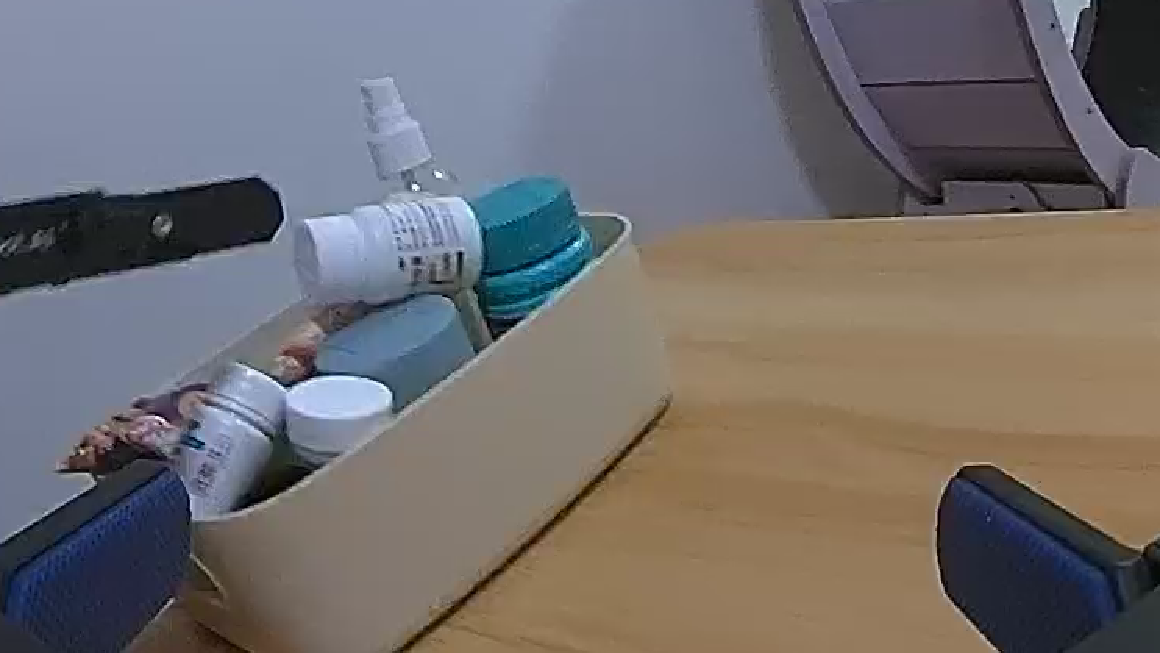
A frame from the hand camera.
Which side edge, left or right, would the spray bottle seen at (398, 135) leave the frame through if it took the longest horizontal path out?
right
Say the spray bottle seen at (398, 135) is blown leftward. Does it drift toward the edge or the middle of the image?
the edge
